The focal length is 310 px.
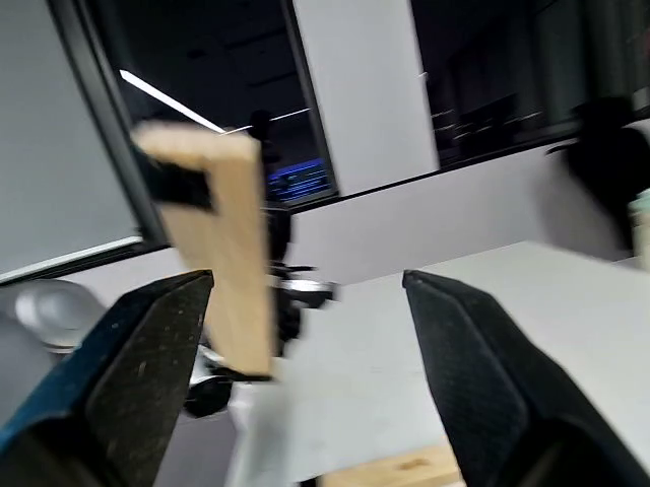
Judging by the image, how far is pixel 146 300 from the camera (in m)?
0.071

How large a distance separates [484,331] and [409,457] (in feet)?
1.135

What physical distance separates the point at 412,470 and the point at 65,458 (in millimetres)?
358

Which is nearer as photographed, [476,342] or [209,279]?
[476,342]

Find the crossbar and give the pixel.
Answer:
(219, 263)

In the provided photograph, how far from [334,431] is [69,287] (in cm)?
35.1

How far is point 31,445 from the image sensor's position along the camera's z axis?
0.147 feet

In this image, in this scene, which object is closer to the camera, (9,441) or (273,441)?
(9,441)

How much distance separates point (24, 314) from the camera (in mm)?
267

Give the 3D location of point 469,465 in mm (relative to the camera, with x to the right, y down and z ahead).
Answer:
(32, 44, 66)

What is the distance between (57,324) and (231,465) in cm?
27.7

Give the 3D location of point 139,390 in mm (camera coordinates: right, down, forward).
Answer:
(-37, 27, 64)

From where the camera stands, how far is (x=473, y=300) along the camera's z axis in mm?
70

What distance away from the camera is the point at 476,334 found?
62 millimetres

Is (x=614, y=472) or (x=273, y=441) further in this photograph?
(x=273, y=441)

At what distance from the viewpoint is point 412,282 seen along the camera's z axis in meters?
0.094

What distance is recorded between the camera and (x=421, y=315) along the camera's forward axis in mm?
88

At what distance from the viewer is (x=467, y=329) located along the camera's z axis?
0.212 ft
